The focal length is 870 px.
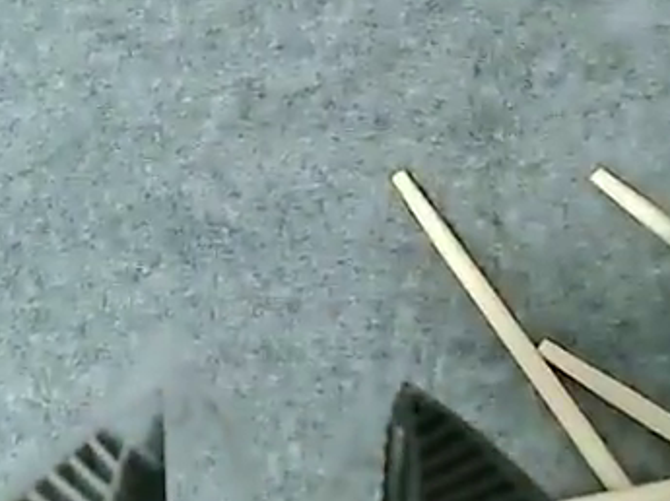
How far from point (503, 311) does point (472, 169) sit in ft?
0.138

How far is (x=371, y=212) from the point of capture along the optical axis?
0.253 metres

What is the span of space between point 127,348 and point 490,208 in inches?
4.40

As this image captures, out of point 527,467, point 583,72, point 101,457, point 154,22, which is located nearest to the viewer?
point 101,457

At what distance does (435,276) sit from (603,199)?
48 millimetres

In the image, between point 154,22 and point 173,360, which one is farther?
point 154,22

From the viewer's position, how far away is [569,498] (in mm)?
225

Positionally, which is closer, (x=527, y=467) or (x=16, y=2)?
(x=527, y=467)

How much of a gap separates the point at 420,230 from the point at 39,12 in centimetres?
15.2

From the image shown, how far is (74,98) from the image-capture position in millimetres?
281

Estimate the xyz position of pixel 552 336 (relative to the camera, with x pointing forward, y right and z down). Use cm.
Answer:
(23.6, 5.6, 2.3)

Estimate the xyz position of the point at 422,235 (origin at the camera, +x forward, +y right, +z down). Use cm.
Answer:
(24.9, 2.4, -0.4)

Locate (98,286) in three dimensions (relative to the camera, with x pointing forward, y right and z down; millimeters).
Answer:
(262, -72, 11)

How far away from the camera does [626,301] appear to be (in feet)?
0.771

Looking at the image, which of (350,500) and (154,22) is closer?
(350,500)

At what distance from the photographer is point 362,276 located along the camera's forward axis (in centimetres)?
24.9

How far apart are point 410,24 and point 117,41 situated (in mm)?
95

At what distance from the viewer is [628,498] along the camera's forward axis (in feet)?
0.717

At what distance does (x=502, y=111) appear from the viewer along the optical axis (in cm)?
25.4

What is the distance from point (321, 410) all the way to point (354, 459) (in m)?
0.016

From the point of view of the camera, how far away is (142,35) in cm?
28.2

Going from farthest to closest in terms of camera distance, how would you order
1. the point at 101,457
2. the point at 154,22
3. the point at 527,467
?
the point at 154,22 → the point at 527,467 → the point at 101,457

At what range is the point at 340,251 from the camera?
0.252 metres
